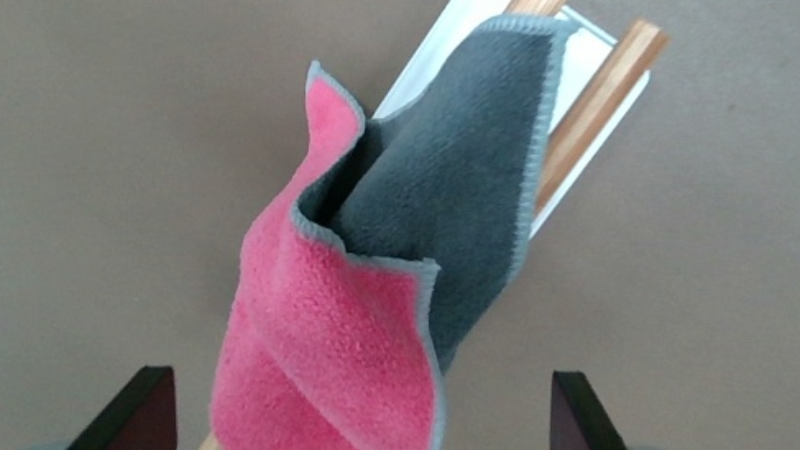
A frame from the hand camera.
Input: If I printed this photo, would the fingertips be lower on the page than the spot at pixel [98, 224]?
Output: Yes.
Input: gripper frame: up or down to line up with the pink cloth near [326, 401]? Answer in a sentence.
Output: To aim directly at the pink cloth near [326, 401], the end effector must shift, in its own frame, down.
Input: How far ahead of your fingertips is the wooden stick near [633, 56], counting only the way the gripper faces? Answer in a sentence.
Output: The fingertips would come level with the wooden stick near [633, 56] after a forward move of 0.066 m.
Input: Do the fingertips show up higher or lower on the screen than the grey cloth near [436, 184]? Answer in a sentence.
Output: The fingertips are lower in the shot.
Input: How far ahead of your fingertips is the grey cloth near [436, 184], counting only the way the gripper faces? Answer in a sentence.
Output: The fingertips would come level with the grey cloth near [436, 184] after a forward move of 0.049 m.
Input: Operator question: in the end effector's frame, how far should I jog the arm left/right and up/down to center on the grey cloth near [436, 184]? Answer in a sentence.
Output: To line the gripper up with the grey cloth near [436, 184] in its own frame, it should move 0.020 m right and 0.044 m up.
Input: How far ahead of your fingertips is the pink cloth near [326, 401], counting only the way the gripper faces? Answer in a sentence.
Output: The fingertips would come level with the pink cloth near [326, 401] after a forward move of 0.040 m.
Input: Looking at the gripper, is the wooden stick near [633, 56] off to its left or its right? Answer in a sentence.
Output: For alignment with the wooden stick near [633, 56], the direction of travel is right.
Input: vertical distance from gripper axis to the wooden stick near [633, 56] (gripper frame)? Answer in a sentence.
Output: The vertical component of the wooden stick near [633, 56]'s offset from the gripper axis, in the wrist image, is 0.087 m up.
